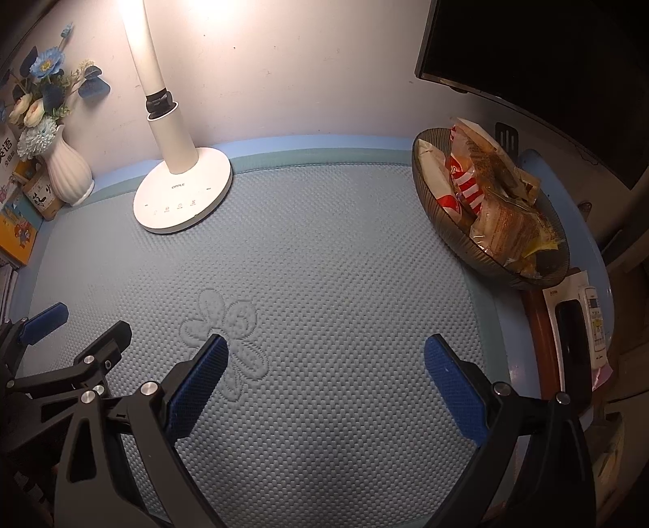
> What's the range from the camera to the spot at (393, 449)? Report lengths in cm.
Roughly 17 centimeters.
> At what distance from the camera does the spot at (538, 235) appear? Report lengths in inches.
Roughly 8 inches.
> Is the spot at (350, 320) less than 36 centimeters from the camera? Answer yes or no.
Yes.
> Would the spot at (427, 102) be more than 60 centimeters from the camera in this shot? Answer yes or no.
No.
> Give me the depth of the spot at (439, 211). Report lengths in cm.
Roughly 20 centimeters.
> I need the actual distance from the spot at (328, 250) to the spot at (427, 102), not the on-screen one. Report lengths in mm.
Roughly 295 millimeters.
